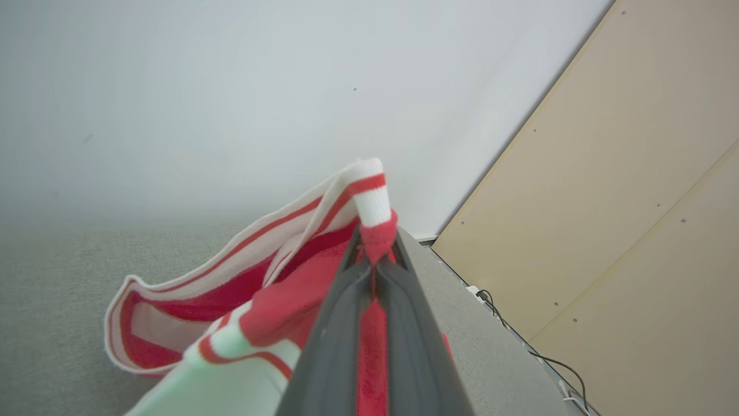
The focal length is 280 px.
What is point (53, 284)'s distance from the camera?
193 mm

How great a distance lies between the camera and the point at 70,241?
0.231 metres

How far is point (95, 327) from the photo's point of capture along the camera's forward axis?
18.6 cm

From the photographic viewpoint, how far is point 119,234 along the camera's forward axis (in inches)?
10.44

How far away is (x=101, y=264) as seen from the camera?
22.9cm

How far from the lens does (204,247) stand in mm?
307

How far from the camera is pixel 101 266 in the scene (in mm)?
227

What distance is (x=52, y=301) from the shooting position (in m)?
0.184

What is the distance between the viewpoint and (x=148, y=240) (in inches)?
10.92
